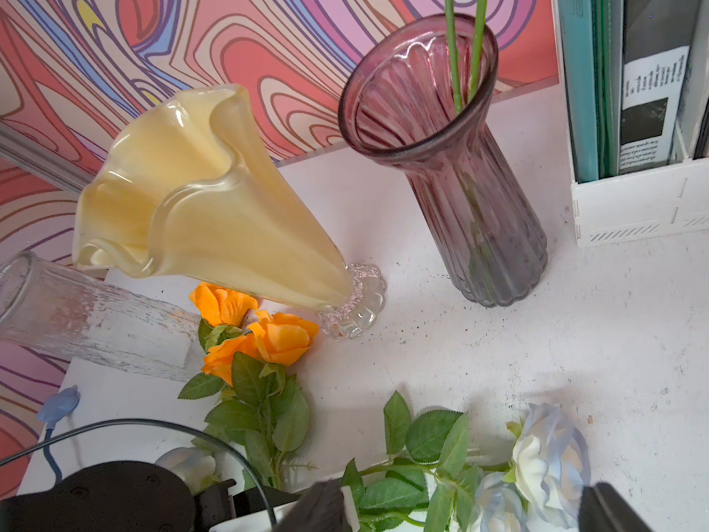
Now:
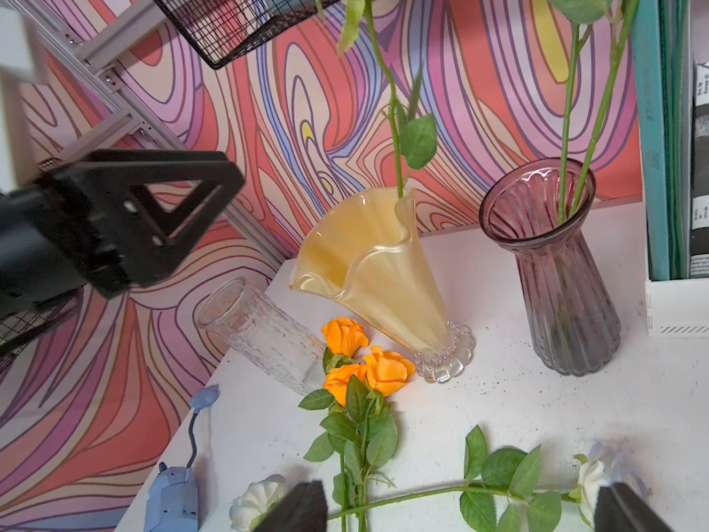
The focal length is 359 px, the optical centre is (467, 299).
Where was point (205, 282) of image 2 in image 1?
[13, 259]
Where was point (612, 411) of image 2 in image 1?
[545, 338]
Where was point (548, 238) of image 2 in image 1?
[437, 142]
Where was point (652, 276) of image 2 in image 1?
[578, 177]
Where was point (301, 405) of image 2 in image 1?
[182, 395]
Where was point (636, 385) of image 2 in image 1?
[568, 306]
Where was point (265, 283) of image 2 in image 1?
hidden
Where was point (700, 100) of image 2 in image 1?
out of view
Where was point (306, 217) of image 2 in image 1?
hidden
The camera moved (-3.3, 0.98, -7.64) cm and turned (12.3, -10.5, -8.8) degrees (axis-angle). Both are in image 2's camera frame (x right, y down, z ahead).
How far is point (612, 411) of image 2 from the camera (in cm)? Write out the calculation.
Match in image 1: (545, 338)
Lens distortion: small, but non-square pixels can throw off triangulation
Depth by eye ≈ 38.8 cm
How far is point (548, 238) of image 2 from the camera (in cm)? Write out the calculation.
Match in image 1: (437, 142)
Lens distortion: small, but non-square pixels can throw off triangulation
Depth by eye ≈ 27.4 cm
